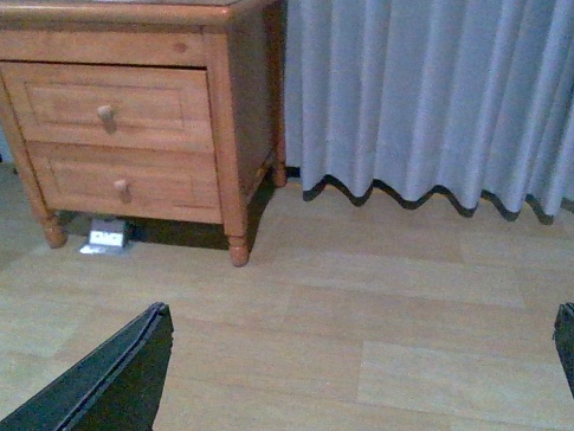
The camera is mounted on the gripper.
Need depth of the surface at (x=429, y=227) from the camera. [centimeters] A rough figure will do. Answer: 111 centimeters, roughly.
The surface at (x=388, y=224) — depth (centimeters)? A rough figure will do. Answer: Depth: 113 centimeters.
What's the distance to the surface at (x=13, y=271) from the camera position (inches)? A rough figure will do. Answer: I'd estimate 40 inches.
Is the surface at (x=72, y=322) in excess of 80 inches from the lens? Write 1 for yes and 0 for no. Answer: 0
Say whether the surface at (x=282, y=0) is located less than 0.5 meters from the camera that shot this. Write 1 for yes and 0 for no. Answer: 0
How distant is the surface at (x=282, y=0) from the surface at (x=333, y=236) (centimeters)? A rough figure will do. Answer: About 52 centimeters, straight-line.
